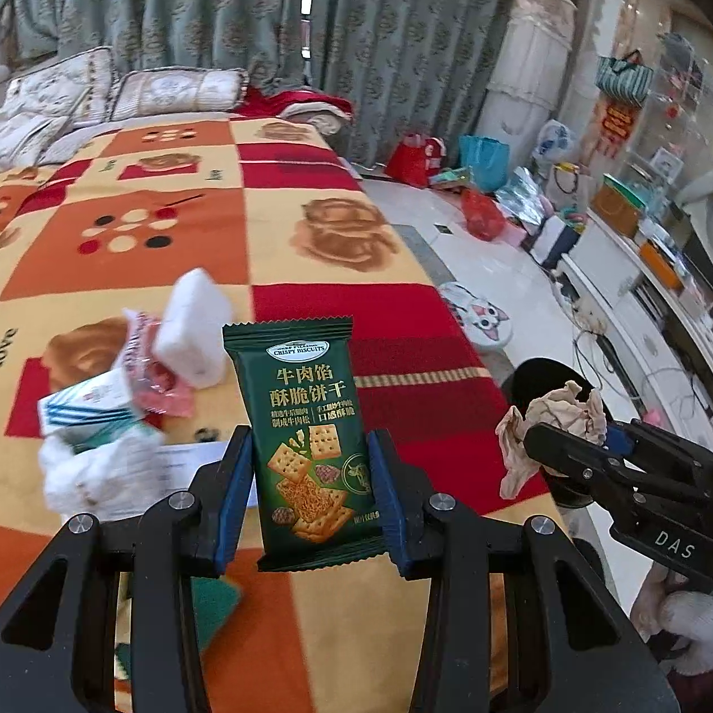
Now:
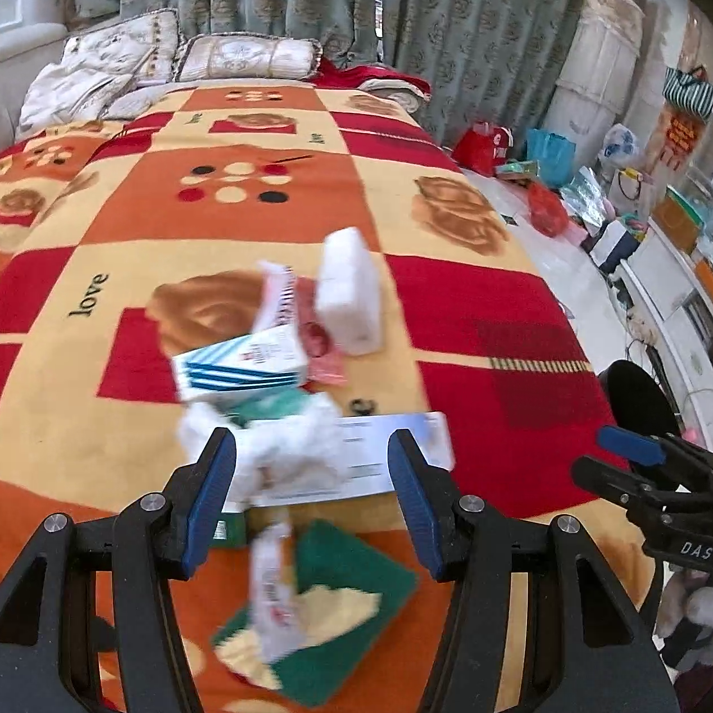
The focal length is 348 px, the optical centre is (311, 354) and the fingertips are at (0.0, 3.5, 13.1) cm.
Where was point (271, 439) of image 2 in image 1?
[82, 464]
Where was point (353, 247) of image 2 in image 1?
[195, 287]
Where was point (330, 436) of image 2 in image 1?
[127, 462]
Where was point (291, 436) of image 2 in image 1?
[95, 462]
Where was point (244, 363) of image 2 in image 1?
[85, 402]
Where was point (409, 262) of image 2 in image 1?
[277, 290]
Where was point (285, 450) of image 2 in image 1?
[90, 474]
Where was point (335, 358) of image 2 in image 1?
[184, 392]
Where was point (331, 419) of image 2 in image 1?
[134, 447]
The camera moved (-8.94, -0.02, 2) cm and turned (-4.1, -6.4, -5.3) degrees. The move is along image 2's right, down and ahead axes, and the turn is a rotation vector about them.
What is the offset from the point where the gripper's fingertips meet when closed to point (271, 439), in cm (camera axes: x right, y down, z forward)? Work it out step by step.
In image 1: (82, 464)
Lens distortion: too large to triangulate
Estimated depth ≈ 14.4 cm
Right of the camera = (x − centre x) × depth ÷ focal length = (271 − 311) × 14.4 ÷ 348 = -1.7 cm
Down from the camera = (y − centre y) × depth ÷ focal length = (439 − 354) × 14.4 ÷ 348 = 3.5 cm
From the fingertips = (right, down, depth) − fingertips = (-1.7, 3.5, 14.4) − (0.0, 3.5, 13.1) = (-1.7, 0.0, 1.3) cm
If I closed now, would that point be between the fingertips? maybe
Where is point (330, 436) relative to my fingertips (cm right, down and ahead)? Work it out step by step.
In image 1: (127, 462)
Lens distortion: too large to triangulate
Estimated depth ≈ 15.5 cm
Right of the camera = (x − centre x) × depth ÷ focal length = (330 − 311) × 15.5 ÷ 348 = 0.8 cm
Down from the camera = (y − centre y) × depth ÷ focal length = (436 − 354) × 15.5 ÷ 348 = 3.7 cm
From the fingertips = (right, down, depth) − fingertips = (0.8, 3.7, 15.5) − (0.0, 3.5, 13.1) = (0.8, 0.2, 2.4) cm
If I closed now, would that point be between the fingertips? no
